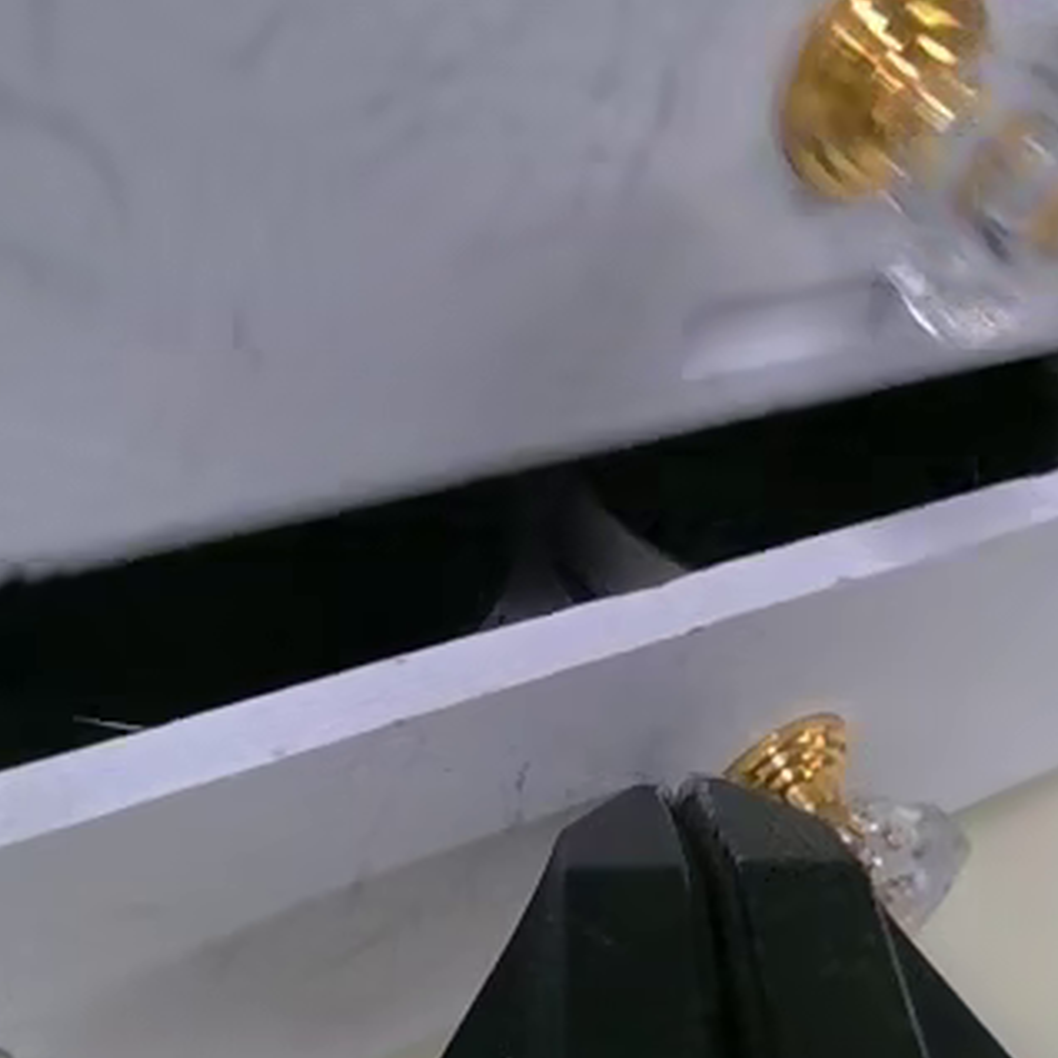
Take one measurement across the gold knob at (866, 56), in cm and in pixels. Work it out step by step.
True size ~ 1.1 cm
Opposite edges: (820, 10), (943, 133)
Size in the image = sqrt((943 - 820)**2 + (133 - 10)**2) = 174 px
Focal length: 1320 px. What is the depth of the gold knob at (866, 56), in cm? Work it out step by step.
Depth = focal length * true size / size in the image = 1320 * 1.1 / 174 = 8.3 cm
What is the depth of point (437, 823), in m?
0.096
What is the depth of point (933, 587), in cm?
10.7
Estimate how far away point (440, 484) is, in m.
0.090
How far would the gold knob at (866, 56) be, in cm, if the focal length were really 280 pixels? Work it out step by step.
Depth = focal length * true size / size in the image = 280 * 1.1 / 174 = 1.8 cm
